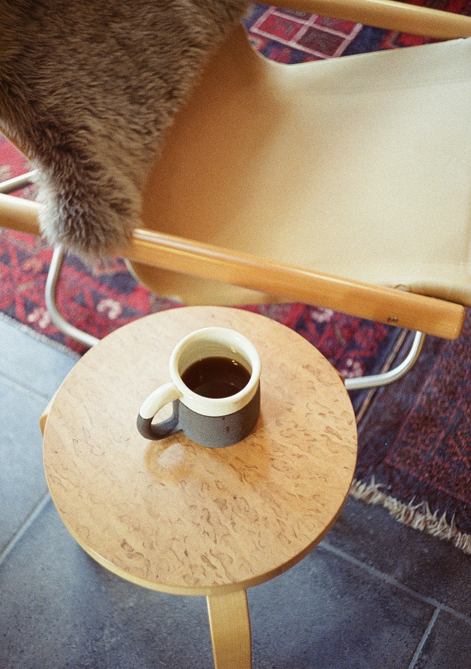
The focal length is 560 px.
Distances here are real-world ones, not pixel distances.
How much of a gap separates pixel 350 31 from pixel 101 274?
116cm

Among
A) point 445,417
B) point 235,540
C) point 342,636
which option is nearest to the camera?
point 235,540

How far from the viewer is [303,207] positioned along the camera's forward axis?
3.30 ft

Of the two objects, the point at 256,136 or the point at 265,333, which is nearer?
the point at 265,333

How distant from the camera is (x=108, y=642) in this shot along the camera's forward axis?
97cm

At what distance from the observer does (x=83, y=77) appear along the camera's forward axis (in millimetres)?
844

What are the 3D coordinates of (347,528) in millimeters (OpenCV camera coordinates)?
(216, 375, 1072)

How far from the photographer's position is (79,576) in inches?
40.9

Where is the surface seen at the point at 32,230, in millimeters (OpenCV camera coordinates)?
(-303, -155, 829)

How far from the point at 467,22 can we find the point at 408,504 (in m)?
0.90

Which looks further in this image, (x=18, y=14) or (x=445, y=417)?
(x=445, y=417)

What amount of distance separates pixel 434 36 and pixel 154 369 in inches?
31.6

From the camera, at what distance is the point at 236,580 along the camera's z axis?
2.06ft

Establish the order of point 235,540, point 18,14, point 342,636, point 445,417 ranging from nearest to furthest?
point 235,540 → point 18,14 → point 342,636 → point 445,417

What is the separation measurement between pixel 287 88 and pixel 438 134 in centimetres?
32

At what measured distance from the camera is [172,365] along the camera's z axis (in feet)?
2.16

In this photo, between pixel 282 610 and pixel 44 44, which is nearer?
pixel 44 44

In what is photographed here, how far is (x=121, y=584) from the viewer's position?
102cm

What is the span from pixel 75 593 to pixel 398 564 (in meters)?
0.60

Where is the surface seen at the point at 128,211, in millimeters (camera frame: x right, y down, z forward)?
(-159, -182, 824)

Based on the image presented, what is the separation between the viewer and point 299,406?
761mm

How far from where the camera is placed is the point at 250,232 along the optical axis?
3.24 feet

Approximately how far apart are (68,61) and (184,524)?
68 centimetres
